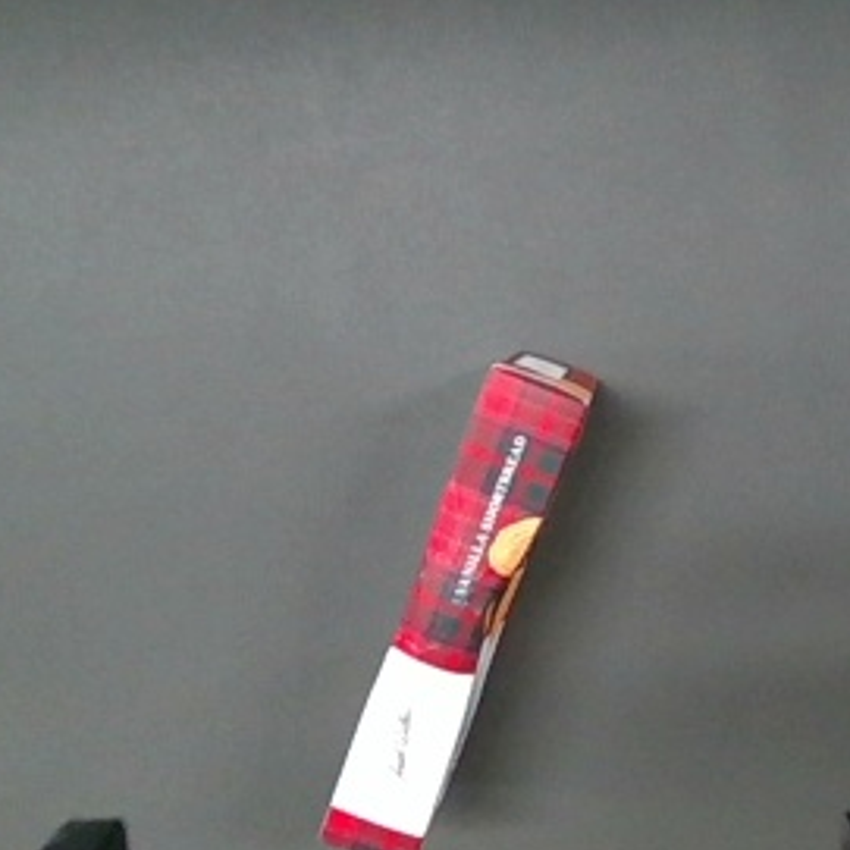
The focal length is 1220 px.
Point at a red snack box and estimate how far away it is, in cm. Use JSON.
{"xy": [534, 399], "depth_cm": 47.9}
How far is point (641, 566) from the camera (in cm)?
56.7
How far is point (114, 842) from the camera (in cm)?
13.5
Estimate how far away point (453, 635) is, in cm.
48.5
